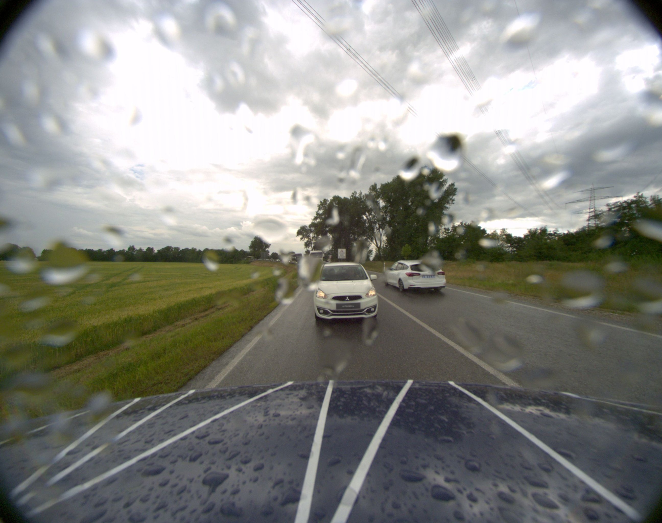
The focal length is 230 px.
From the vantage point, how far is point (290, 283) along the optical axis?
17.3 metres

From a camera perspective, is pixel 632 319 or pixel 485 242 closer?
pixel 632 319

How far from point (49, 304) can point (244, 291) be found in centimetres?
936

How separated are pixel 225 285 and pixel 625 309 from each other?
894 inches

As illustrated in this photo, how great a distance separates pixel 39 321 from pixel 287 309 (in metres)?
8.92

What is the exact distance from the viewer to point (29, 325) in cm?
771

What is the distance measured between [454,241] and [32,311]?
6746 centimetres

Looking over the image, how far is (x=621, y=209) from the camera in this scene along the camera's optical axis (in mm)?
33901

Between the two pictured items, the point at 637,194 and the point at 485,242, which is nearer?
the point at 637,194

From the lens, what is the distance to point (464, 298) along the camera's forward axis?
904 centimetres

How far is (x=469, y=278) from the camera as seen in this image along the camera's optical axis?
1619cm

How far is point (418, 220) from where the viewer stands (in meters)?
71.8

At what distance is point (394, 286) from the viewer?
11.3m

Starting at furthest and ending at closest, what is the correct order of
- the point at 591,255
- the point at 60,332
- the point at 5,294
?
the point at 591,255 > the point at 5,294 > the point at 60,332

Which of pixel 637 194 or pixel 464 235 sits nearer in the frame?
pixel 637 194

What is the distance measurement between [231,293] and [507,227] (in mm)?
58365

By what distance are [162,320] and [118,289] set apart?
15.2 meters

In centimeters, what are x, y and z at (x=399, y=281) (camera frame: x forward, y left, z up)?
(1053, -304, -79)

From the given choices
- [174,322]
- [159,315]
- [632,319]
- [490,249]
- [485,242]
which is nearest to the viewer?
[632,319]

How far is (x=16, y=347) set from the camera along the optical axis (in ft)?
17.8

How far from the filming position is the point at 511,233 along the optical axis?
5038cm

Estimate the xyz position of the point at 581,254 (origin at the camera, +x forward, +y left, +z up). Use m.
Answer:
(36.10, -38.73, 1.43)

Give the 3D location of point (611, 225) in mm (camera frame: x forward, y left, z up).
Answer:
(33191, -39880, 5524)
